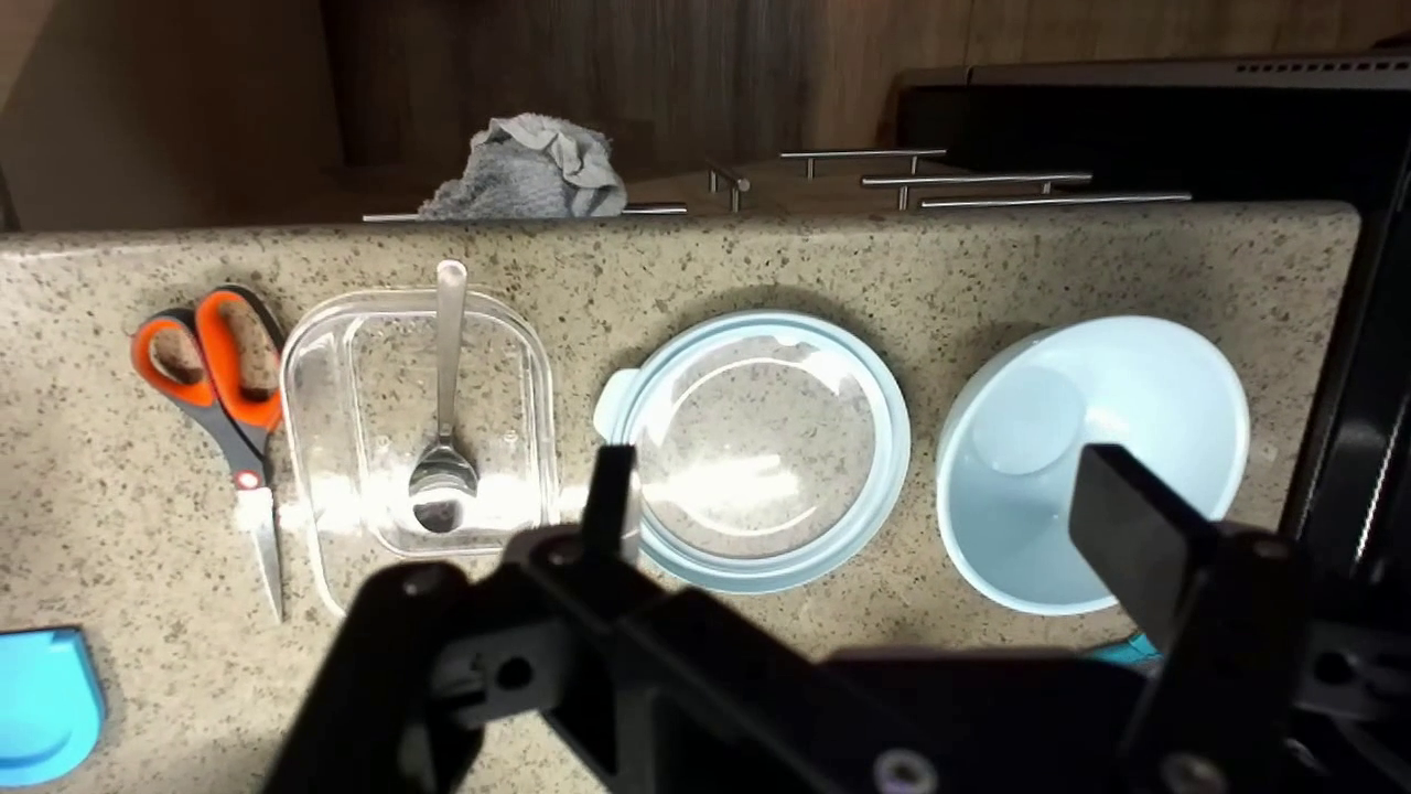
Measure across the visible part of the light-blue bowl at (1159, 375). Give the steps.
Actual size ≈ 18.2 cm
Edge pixels: (953, 562), (1218, 348)
Apparent size = sqrt((1218 - 953)^2 + (562 - 348)^2) = 341 px
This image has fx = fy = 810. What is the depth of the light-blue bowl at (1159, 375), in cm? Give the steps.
Distance = focal length * actual size / apparent size = 810 * 18.2 / 341 = 43.2 cm
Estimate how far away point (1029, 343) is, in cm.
43.4
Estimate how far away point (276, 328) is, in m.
0.433
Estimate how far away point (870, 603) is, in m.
0.563
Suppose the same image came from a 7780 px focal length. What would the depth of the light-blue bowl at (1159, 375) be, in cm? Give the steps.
Distance = focal length * actual size / apparent size = 7780 * 18.2 / 341 = 415.2 cm
